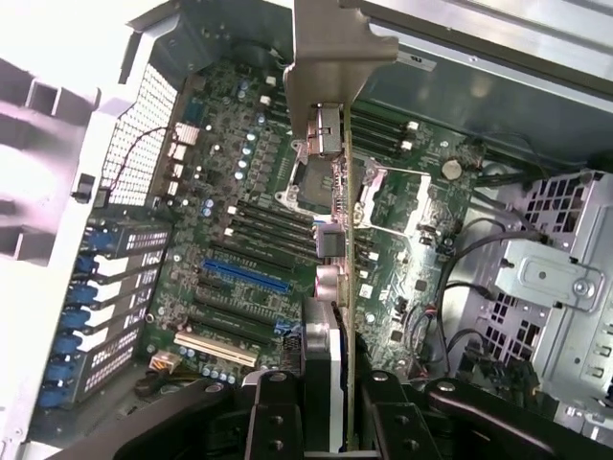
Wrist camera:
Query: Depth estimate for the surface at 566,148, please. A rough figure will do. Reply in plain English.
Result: Relative to the camera, the surface at 566,148 sits at a depth of 34cm.
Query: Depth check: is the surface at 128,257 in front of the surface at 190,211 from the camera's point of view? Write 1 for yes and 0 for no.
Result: 1
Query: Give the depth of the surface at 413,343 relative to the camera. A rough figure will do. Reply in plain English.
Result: Measured from the camera, the surface at 413,343 is 39cm away.
